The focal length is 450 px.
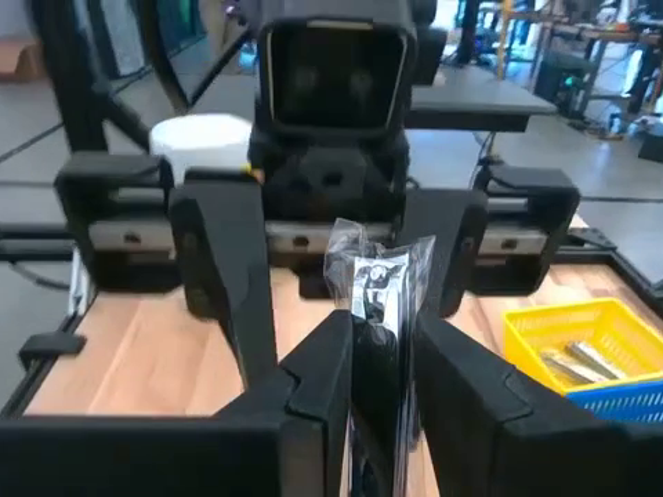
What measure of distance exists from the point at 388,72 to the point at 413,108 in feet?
2.65

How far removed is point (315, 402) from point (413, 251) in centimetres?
6.1

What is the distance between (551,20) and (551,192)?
5.44 metres

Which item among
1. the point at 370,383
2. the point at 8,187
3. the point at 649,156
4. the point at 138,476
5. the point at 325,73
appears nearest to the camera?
the point at 138,476

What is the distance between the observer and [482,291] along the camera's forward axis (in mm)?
191

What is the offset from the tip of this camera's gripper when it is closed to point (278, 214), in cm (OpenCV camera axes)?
(-3.4, -3.2, 5.9)

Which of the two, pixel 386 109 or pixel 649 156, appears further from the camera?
pixel 649 156

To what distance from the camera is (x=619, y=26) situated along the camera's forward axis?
13.543 feet

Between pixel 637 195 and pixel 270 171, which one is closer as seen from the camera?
pixel 270 171

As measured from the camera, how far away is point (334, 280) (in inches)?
4.42

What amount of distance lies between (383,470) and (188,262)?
91mm

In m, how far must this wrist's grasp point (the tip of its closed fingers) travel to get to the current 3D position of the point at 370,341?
0.008

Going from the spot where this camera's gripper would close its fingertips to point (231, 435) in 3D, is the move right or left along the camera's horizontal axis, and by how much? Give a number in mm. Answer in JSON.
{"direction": "left", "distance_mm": 22}

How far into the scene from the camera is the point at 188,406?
0.43 m

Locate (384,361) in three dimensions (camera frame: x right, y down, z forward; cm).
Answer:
(1.2, 2.6, 10.1)

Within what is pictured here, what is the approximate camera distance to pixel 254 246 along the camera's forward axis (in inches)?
5.37

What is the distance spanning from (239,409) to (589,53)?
541.4cm

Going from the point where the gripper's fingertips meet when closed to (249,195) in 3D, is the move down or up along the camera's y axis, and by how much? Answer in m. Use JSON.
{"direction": "up", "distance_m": 0.036}

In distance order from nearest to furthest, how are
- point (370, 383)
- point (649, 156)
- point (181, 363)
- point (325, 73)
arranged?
point (370, 383)
point (325, 73)
point (181, 363)
point (649, 156)

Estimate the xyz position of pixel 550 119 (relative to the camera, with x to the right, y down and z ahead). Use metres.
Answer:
(2.269, -1.337, 4.556)

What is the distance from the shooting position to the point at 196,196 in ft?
0.46

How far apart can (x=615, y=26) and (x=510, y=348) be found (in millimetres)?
4974

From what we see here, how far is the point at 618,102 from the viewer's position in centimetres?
433.1

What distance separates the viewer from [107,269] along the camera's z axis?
173 millimetres

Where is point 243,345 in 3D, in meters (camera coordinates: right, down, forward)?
(-0.022, 0.025, 0.116)

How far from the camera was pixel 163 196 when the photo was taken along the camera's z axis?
0.529ft

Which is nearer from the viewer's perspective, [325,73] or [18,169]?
[325,73]
